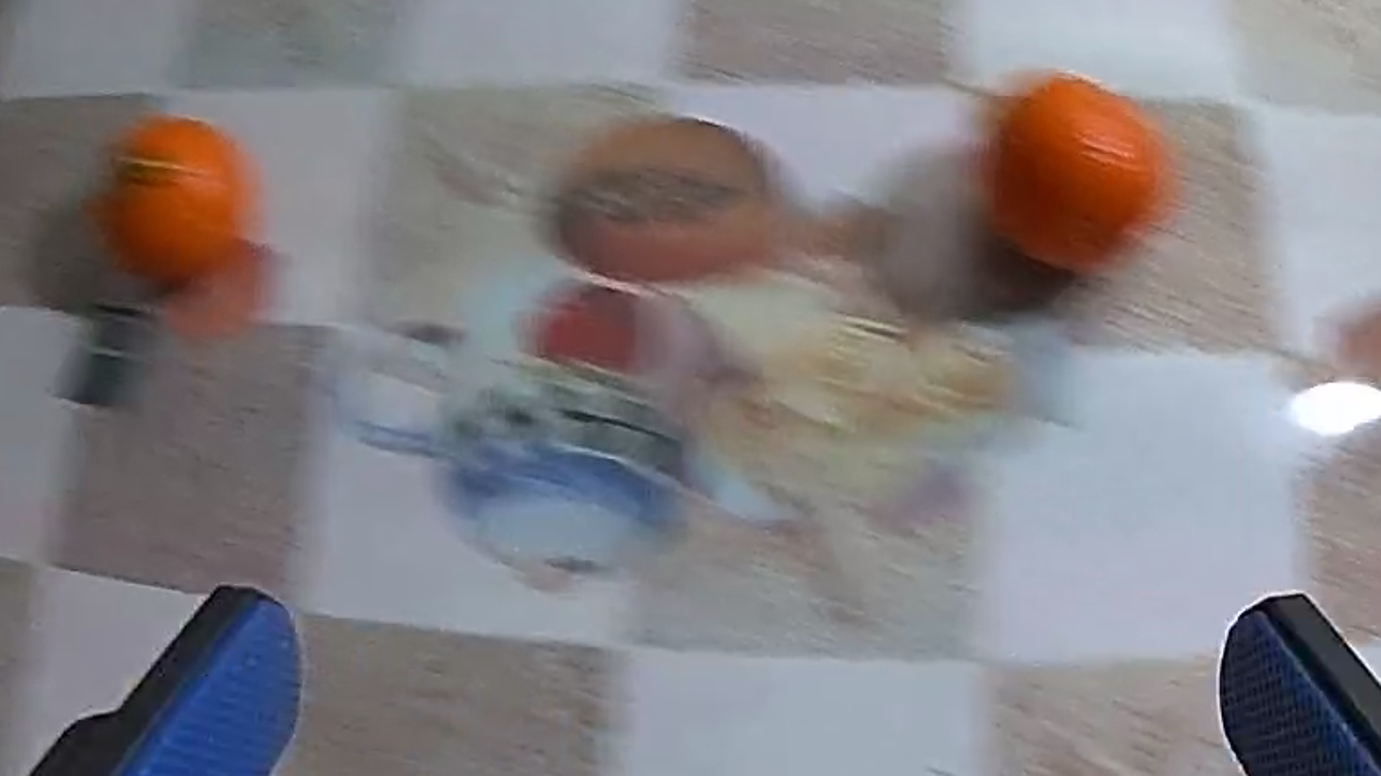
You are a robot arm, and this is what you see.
1. Depth of the orange near [1077, 176] from the viewer (inches)? Answer in JSON.
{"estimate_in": 7.7}
2. Could a parallel gripper set to 0.9in close around the orange near [1077, 176]? Answer in JSON.
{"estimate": false}
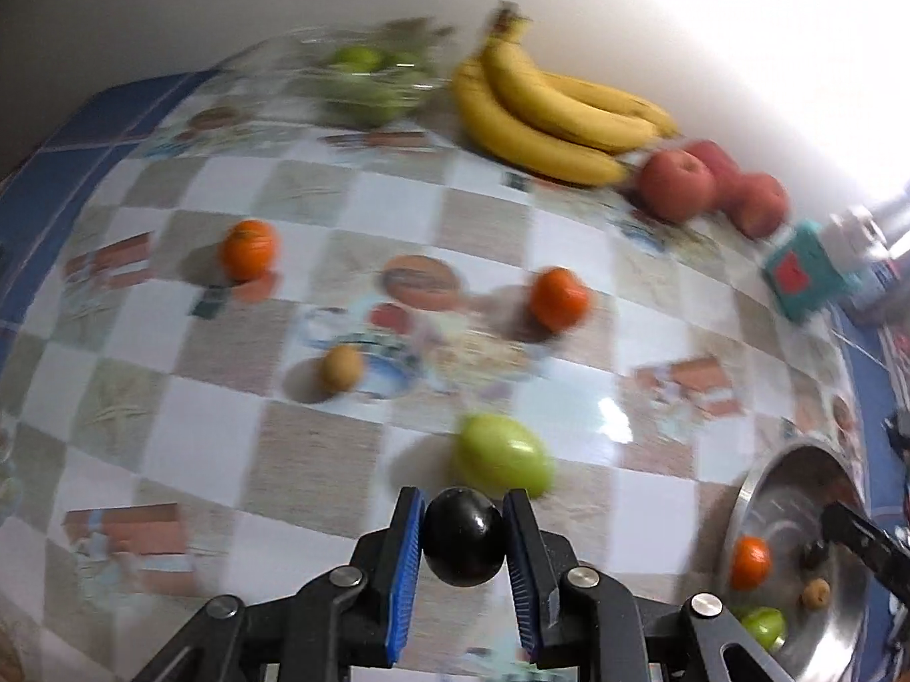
3. Depth of the steel bowl from the viewer (inches)? Answer in JSON.
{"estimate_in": 9.6}
4. Could a parallel gripper set to 4.5in close around the green fruit near [497, 456]? Answer in JSON.
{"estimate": true}
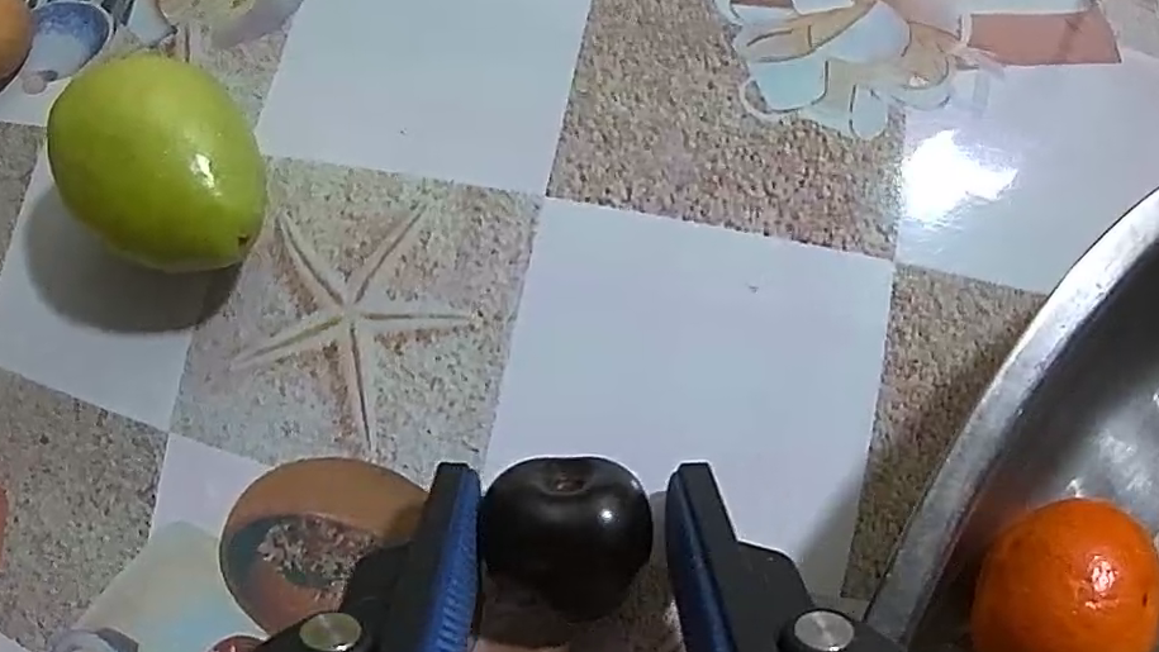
5. Depth of the dark fruit near [565, 528] from the viewer (inches)? Answer in JSON.
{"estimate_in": 4.3}
6. Could a parallel gripper set to 0.41in close around the dark fruit near [565, 528]? Answer in JSON.
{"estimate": false}
